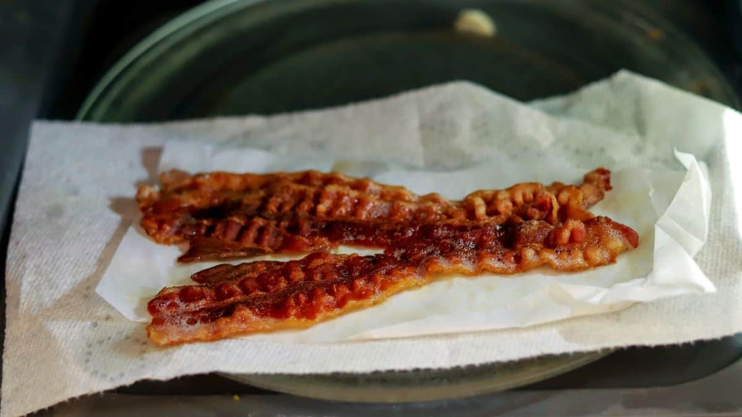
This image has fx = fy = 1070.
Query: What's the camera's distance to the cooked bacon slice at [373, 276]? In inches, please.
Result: Somewhere near 16.7 in.
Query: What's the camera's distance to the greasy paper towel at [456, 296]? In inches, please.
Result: Somewhere near 16.7 in.
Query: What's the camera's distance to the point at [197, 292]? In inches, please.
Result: Somewhere near 16.7 in.
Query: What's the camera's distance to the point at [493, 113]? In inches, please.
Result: Somewhere near 19.8 in.
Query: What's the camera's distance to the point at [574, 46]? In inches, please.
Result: Somewhere near 21.9 in.
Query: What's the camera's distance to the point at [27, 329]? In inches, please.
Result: Somewhere near 16.7 in.
